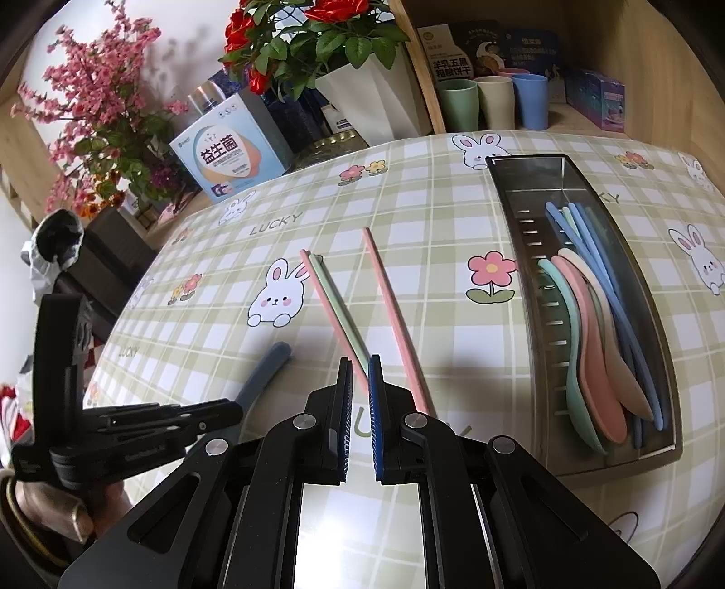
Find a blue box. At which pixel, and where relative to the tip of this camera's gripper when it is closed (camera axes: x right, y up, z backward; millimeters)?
(226,154), offset (-315, 388, -424)

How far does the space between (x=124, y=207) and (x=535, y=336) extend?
1518 millimetres

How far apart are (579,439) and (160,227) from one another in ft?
4.14

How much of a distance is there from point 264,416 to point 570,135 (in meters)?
0.55

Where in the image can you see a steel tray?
(516, 217)

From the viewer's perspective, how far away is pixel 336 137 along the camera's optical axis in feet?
2.03

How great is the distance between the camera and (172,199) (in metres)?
0.88

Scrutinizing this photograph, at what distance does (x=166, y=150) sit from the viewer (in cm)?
77.4

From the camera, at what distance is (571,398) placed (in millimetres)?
114

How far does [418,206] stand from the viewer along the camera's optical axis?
289mm

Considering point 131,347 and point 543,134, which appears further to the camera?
point 131,347

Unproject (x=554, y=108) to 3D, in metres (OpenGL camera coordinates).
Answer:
(0.450, 0.439, -0.401)

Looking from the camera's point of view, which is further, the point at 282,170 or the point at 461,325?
the point at 282,170

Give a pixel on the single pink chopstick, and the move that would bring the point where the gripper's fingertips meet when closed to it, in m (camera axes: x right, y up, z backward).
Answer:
(394, 317), offset (0.027, 0.024, -0.082)

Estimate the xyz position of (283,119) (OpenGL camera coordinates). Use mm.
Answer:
(-183, 451, -572)

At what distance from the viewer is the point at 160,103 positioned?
2.151 ft

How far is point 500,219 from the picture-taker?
0.774ft

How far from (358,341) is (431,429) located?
0.15m

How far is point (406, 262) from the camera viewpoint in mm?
245

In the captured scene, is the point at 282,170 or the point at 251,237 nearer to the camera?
the point at 251,237
